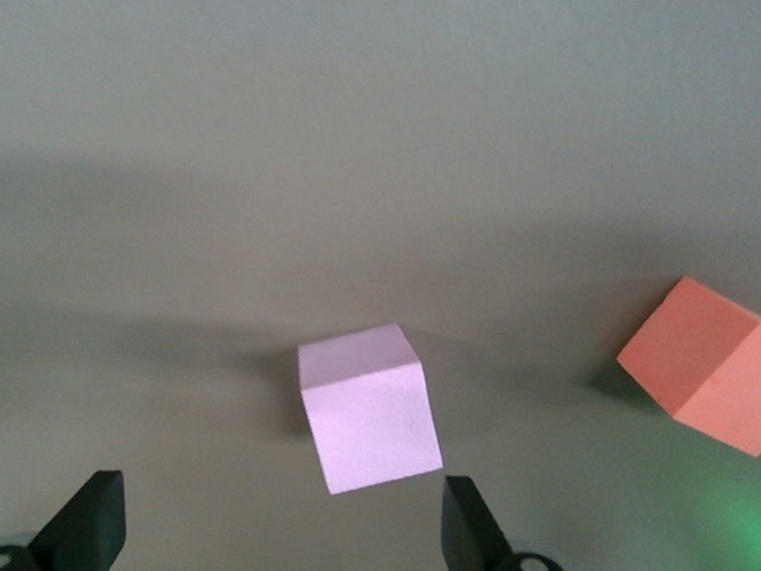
the pink block located at 370,406 grasp width (centimetres) ... 5.8
depth reading for the pink block located at 370,406 (centimetres) ... 25.6
depth reading for the orange block located at 703,366 (centimetres) ... 27.2
true distance the pink block located at 370,406 to the orange block located at 703,366 (centimetres) ... 17.2
